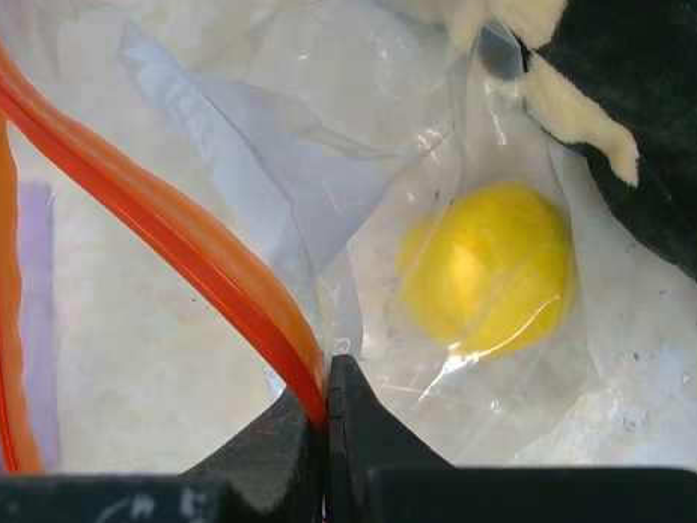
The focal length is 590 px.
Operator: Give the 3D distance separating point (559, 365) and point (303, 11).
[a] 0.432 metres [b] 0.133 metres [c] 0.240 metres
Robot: [c] 0.240 metres
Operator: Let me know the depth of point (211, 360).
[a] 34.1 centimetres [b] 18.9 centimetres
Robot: [a] 34.1 centimetres
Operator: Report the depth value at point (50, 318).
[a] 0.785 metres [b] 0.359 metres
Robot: [b] 0.359 metres
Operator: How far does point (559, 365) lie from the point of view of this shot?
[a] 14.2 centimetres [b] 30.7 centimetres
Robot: [b] 30.7 centimetres
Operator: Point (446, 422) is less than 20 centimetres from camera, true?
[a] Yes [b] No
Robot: [b] No
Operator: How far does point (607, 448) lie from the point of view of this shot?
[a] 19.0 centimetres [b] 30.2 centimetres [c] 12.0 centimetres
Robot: [b] 30.2 centimetres
